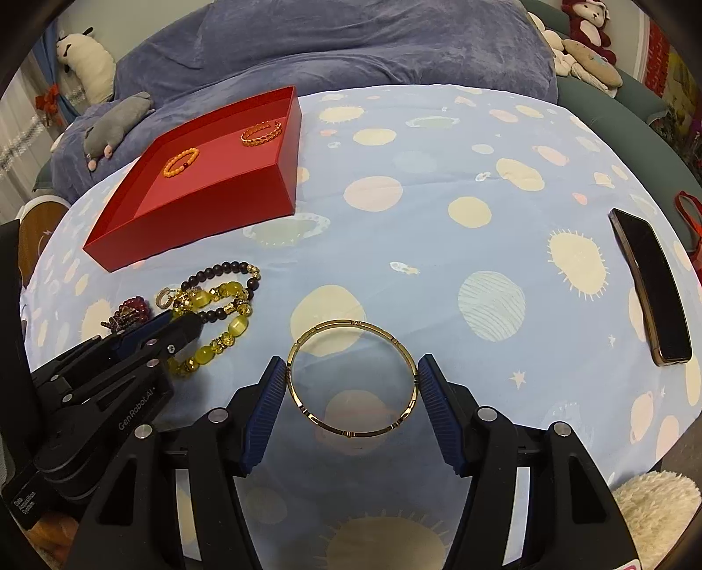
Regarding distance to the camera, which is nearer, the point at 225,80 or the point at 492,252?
the point at 492,252

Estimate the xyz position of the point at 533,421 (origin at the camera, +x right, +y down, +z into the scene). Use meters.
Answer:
(0.099, 0.068, 0.112)

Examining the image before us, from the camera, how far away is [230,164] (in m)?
0.275

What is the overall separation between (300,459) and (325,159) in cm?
25.6

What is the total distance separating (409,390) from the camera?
133 millimetres

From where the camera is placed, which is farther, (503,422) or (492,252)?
(492,252)

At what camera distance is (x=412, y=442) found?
119 mm

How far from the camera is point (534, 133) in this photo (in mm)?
258

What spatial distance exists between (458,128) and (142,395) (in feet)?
1.201

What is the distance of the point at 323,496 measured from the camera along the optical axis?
0.110 m

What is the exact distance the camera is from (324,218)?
203mm

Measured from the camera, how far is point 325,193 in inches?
8.61

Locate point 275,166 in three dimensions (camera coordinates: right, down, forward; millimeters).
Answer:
(-52, -88, 166)

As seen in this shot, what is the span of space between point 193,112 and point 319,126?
2.501 feet

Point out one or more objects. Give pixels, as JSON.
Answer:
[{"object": "fluffy white cushion", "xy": [654, 504]}, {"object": "phone", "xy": [654, 285]}, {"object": "grey plush toy", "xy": [114, 123]}, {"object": "thin gold bangle", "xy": [351, 327]}]

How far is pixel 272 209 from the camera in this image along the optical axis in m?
0.200

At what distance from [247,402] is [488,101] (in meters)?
0.494

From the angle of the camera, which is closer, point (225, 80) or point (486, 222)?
point (486, 222)
